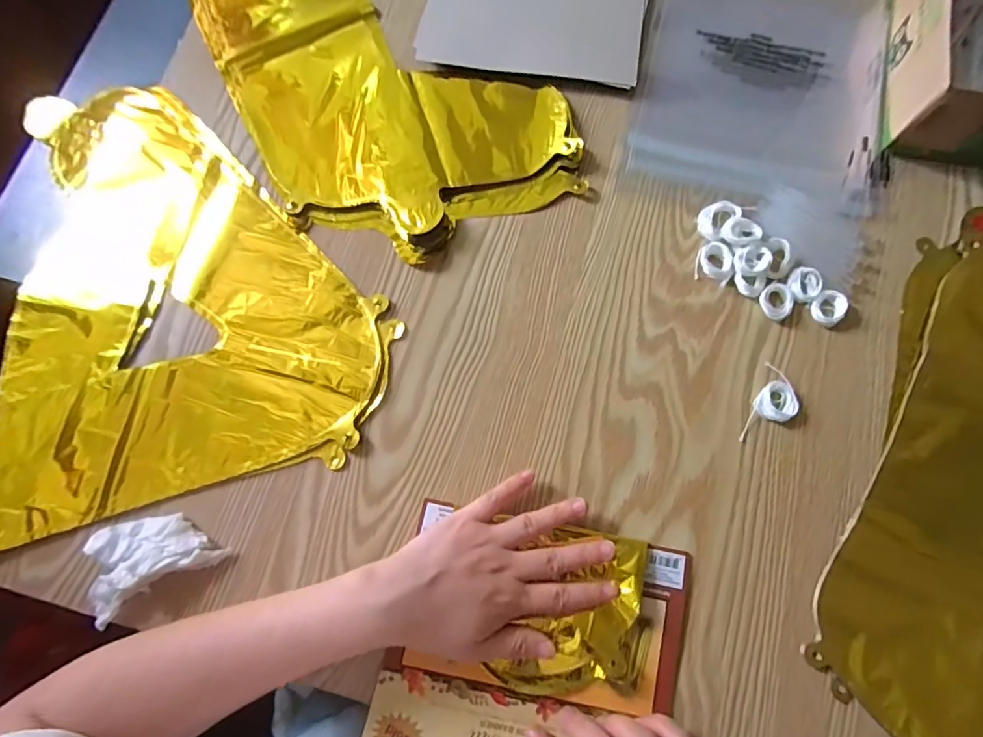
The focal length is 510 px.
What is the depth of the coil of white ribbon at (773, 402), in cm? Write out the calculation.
Edge pixels: (770, 363), (740, 442)
Actual size ≈ 6.3 cm
Size in pixels = √((770 − 740)² + (442 − 363)²) = 85 px
Depth = focal length × actual size ÷ size in pixels = 510 × 6.3 ÷ 85 = 37.8 cm
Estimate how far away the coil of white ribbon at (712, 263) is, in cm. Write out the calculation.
Edge pixels: (717, 240), (717, 284)
Actual size ≈ 3.5 cm
Size in pixels = 284 − 240 = 44 px
Depth = focal length × actual size ÷ size in pixels = 510 × 3.5 ÷ 44 = 40.6 cm
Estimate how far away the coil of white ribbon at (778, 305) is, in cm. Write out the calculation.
Edge pixels: (776, 282), (776, 322)
Actual size ≈ 3.1 cm
Size in pixels = 322 − 282 = 40 px
Depth = focal length × actual size ÷ size in pixels = 510 × 3.1 ÷ 40 = 39.5 cm
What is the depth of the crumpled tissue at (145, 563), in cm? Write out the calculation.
Edge pixels: (95, 626), (229, 549)
Actual size ≈ 10.6 cm
Size in pixels = √((229 − 95)² + (626 − 549)²) = 155 px
Depth = focal length × actual size ÷ size in pixels = 510 × 10.6 ÷ 155 = 34.9 cm
